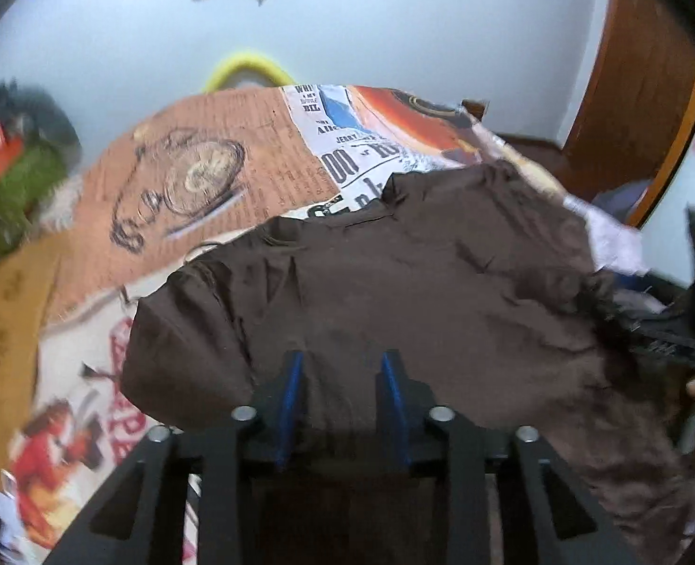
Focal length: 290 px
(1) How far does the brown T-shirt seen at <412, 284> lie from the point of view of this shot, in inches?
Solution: Close to 7.2in.
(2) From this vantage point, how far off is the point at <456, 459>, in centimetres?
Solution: Approximately 5.8cm.
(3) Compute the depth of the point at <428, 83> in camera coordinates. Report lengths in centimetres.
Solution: It's about 116.1cm away.
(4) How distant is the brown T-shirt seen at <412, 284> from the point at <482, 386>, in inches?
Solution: It comes to 3.1in.
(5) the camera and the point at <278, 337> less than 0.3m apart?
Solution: yes
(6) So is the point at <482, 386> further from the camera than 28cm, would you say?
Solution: no
